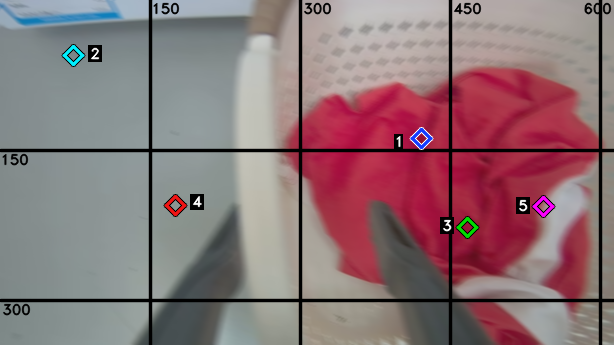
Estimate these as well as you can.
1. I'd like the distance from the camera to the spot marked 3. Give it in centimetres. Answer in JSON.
{"estimate_cm": 18.6}
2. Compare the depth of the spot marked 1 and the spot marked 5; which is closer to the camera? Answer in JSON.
{"estimate": "spot marked 5"}
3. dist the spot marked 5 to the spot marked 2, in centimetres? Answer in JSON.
{"estimate_cm": 33.5}
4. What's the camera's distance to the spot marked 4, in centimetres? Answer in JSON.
{"estimate_cm": 21.0}
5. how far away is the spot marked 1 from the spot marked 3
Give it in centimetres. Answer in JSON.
{"estimate_cm": 7.0}
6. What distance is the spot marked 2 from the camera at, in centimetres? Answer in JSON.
{"estimate_cm": 21.4}
